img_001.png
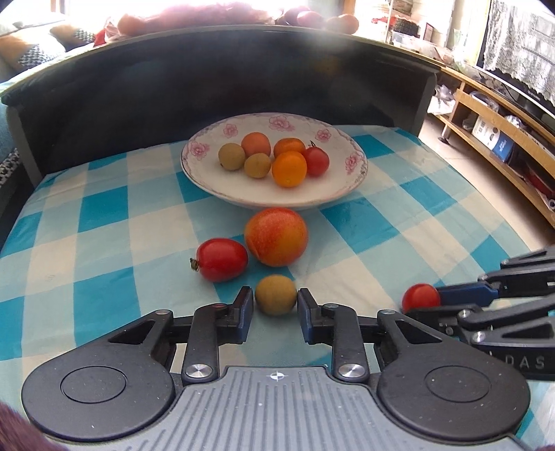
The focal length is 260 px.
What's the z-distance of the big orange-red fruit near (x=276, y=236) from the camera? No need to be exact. 167 mm
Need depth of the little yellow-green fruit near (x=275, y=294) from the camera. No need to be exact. 151 mm
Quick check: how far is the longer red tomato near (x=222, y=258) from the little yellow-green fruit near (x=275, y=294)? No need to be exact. 44 mm
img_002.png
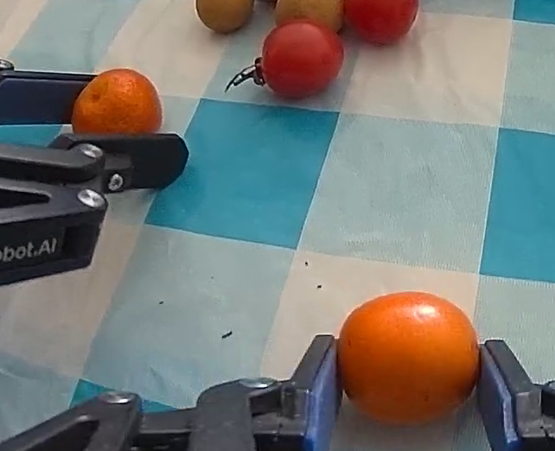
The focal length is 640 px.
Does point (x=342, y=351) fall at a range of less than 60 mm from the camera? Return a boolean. False
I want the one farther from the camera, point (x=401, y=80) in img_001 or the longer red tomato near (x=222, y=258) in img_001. Point (x=401, y=80) in img_001
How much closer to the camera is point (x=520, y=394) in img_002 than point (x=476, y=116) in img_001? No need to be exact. 810 mm
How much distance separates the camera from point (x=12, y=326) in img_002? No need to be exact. 211 mm
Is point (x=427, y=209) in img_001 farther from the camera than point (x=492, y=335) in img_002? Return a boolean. True
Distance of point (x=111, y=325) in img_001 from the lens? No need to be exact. 143 mm
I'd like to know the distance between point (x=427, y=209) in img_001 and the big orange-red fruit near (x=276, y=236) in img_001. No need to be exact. 186 mm
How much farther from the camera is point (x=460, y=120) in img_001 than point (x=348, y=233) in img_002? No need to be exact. 781 mm
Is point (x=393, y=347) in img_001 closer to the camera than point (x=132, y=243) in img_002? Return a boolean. True
